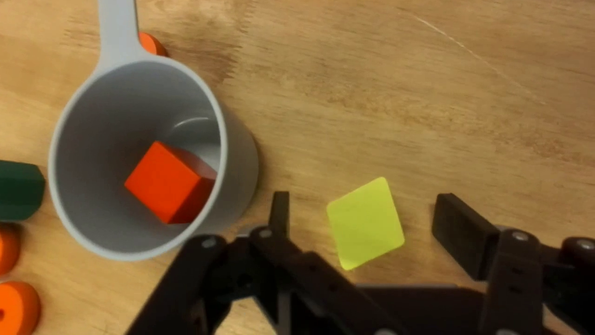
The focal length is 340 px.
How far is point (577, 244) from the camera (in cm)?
11.0
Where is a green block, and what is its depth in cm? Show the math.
Location: (19, 190)
Endpoints: (22, 163), (22, 220)
Size in the image = 220 - 163 = 57 px
True size ≈ 3.7 cm
Depth = focal length · true size / size in the image = 340 · 3.7 / 57 = 22.1 cm
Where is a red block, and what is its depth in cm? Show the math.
Location: (161, 181)
Endpoints: (149, 209), (189, 162)
Size in the image = √((189 - 149)² + (209 - 162)²) = 62 px
True size ≈ 2.9 cm
Depth = focal length · true size / size in the image = 340 · 2.9 / 62 = 15.9 cm
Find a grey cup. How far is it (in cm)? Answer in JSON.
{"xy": [239, 163], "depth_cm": 14.6}
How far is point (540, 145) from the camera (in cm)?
16.1
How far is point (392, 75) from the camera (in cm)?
18.1
